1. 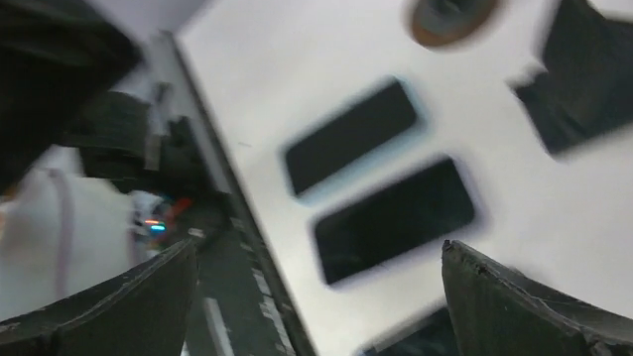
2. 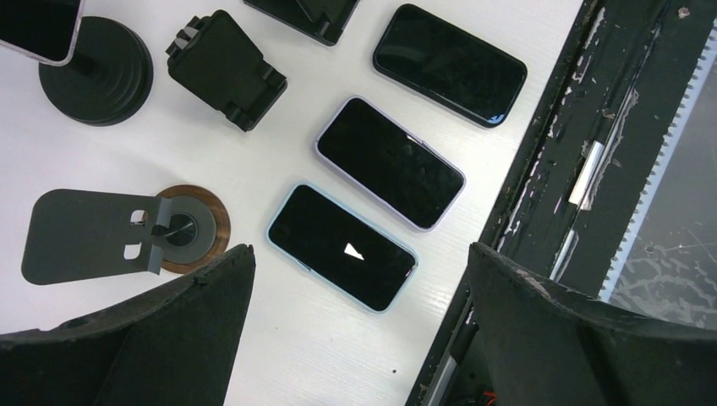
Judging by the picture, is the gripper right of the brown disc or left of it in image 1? Left
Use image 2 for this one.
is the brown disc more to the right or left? Left
